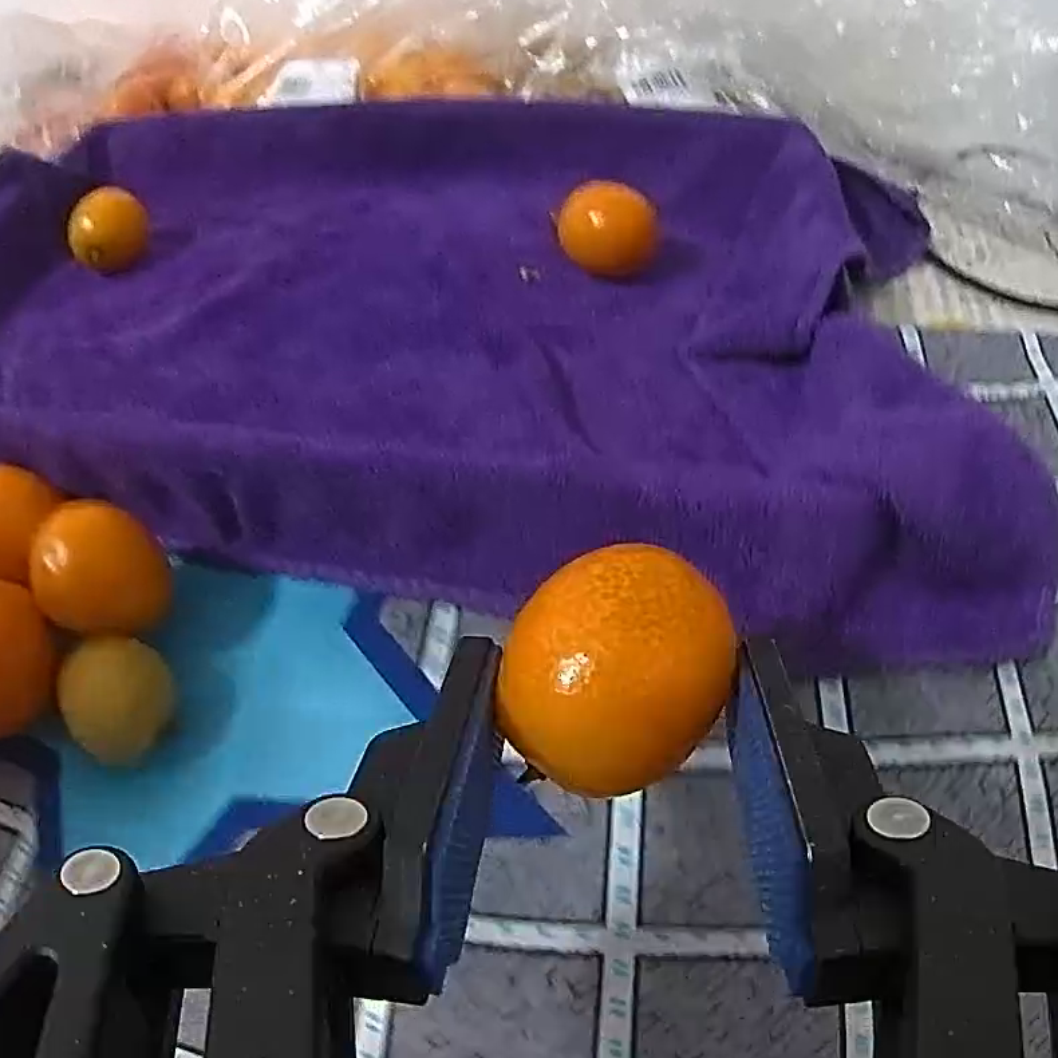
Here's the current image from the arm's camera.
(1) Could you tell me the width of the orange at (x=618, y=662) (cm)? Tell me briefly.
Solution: 3.4 cm, roughly.
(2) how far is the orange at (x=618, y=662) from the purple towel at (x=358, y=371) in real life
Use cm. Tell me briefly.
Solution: Estimated: 16.0 cm.
